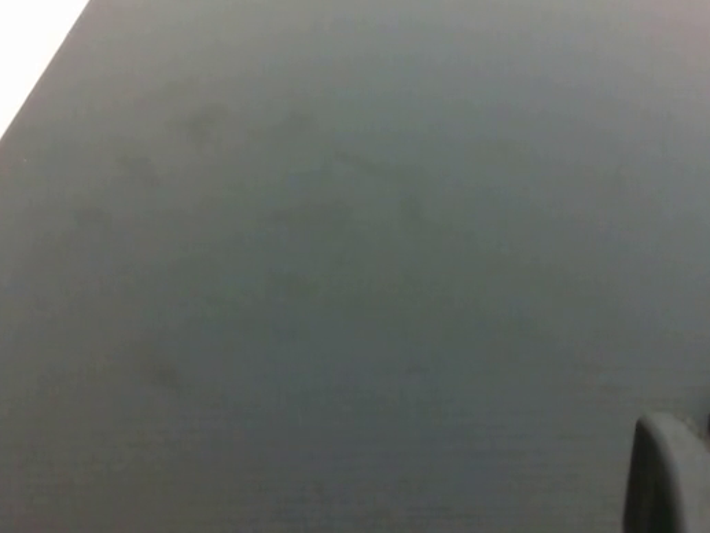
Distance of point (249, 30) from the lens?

around 41.6 cm

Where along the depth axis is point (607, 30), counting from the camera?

around 41.8 cm

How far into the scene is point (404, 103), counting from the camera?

around 35.8 cm

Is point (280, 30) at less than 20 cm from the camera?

no

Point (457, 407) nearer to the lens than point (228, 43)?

yes

